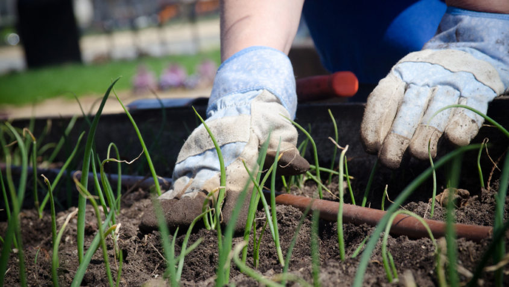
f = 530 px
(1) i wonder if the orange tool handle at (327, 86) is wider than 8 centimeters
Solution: Nope
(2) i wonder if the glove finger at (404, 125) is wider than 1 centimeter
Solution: Yep
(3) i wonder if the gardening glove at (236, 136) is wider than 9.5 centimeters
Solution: Yep
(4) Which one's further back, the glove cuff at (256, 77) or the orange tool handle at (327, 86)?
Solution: The orange tool handle is further.
